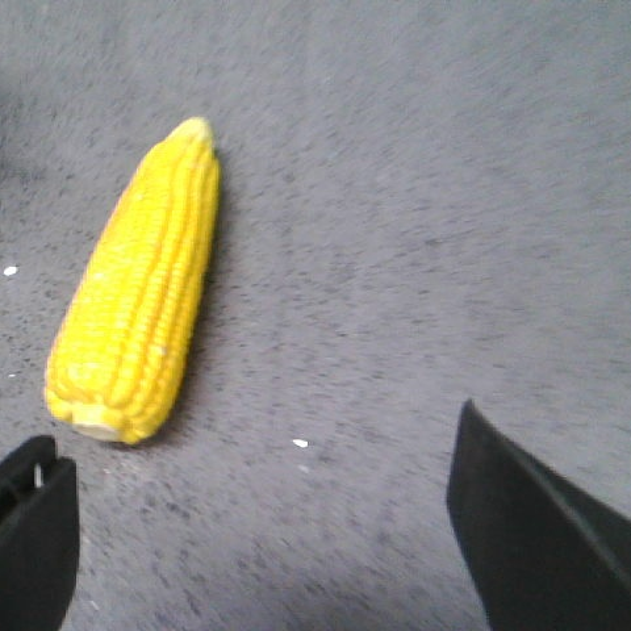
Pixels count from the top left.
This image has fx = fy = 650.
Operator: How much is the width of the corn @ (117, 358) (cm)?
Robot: 4.8
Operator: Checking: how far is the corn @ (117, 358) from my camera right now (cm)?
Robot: 23.9
